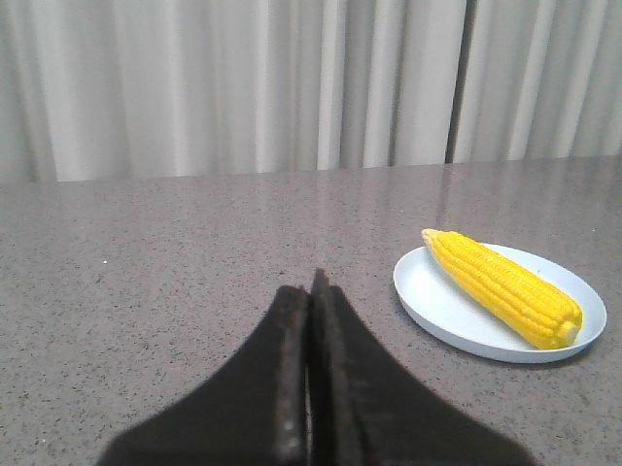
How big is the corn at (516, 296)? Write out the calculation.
Actual size: about 17.9 cm
Edge pixels: (422, 231), (574, 337)
Size in the image = sqrt((574 - 422)^2 + (337 - 231)^2) = 185 px
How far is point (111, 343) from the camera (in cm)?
38.9
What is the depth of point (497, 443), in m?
0.06
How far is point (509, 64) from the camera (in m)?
0.85
